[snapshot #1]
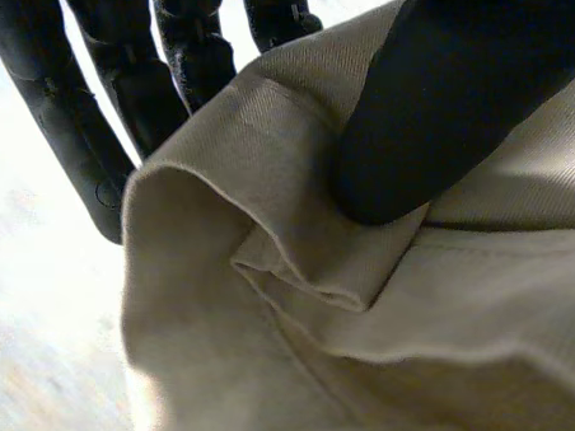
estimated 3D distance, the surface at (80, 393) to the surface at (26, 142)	43 cm
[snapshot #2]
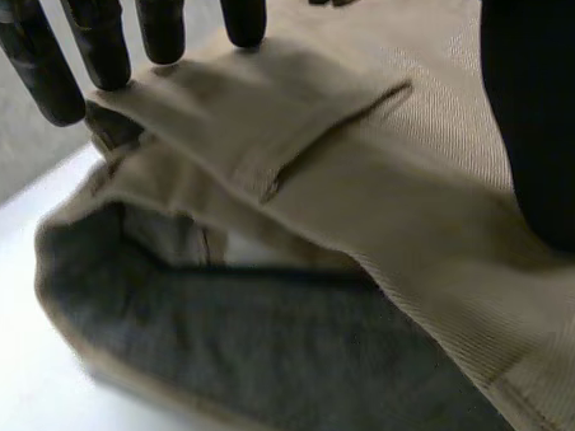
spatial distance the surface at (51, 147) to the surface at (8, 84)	8 cm
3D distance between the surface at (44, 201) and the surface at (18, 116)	13 cm
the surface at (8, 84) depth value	54 cm
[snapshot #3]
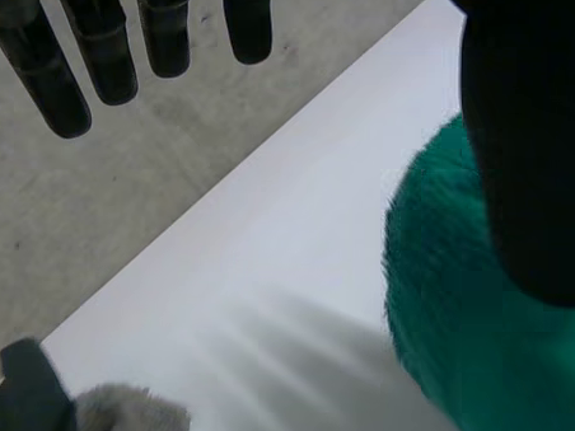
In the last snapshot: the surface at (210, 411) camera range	28 cm
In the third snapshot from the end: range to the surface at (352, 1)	92 cm
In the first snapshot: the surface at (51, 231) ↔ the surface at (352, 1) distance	66 cm
